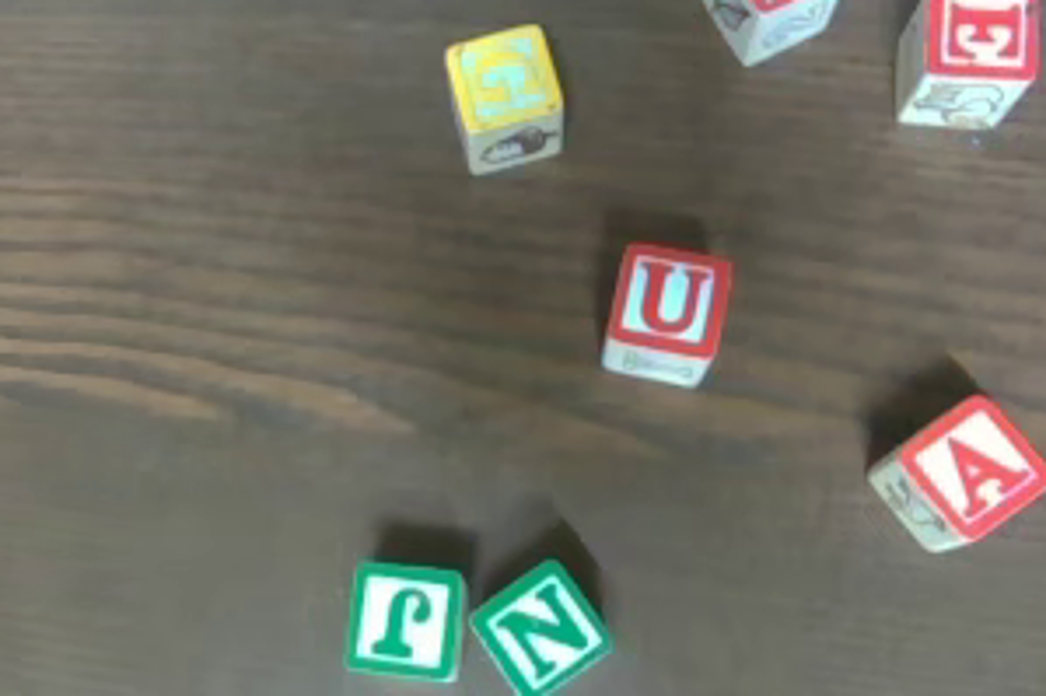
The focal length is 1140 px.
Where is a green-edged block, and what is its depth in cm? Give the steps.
Pixel: (540, 624)
Edge pixels: (511, 585), (573, 678)
Size in pixels = sqrt((573 - 511)**2 + (678 - 585)**2) = 112 px
Physical size ~ 3.0 cm
Depth = focal length * physical size / size in pixels = 1140 * 3.0 / 112 = 30.5 cm
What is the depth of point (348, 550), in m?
0.35
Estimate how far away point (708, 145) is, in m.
0.36
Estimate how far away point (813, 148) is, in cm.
35.6
